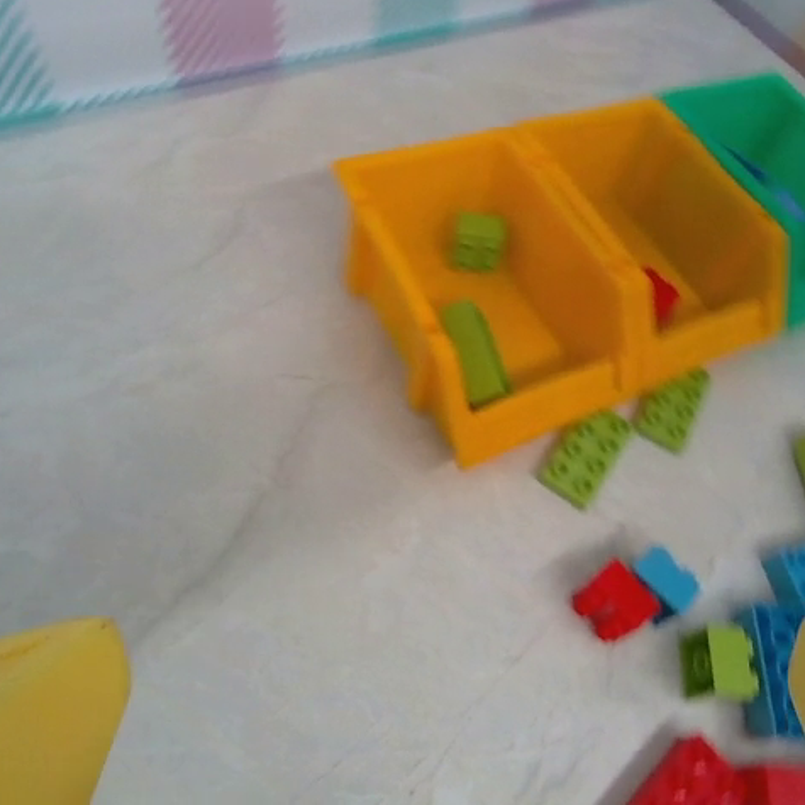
**If a level laser beam moves downward across the image from its top, which of the eight-stud lime brick near <582, 461> or the blue brick near <671, 583> does it cross first?
A: the blue brick
B: the eight-stud lime brick**
B

**Going by the picture, should the blue brick near <671, 583> be shifted left or right to make it less off-centre?
A: right
B: left**
B

